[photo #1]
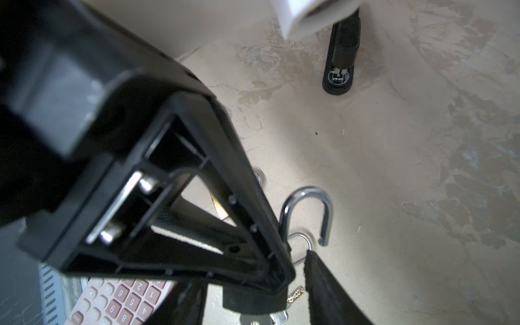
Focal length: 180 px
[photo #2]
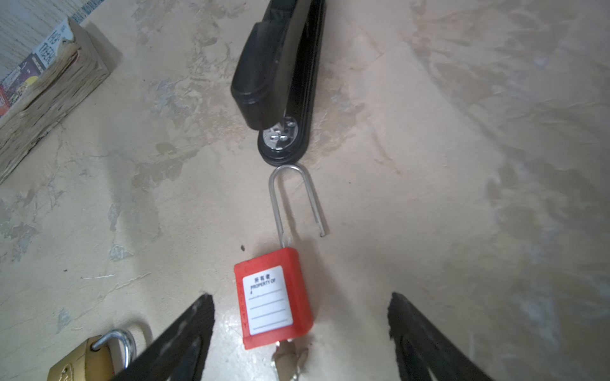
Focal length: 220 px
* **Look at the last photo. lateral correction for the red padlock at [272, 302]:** Left
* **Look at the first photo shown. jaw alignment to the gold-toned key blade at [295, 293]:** Right by 5 cm; down by 14 cm
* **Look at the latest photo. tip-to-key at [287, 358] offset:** Left by 1 cm; down by 5 cm; forward by 1 cm
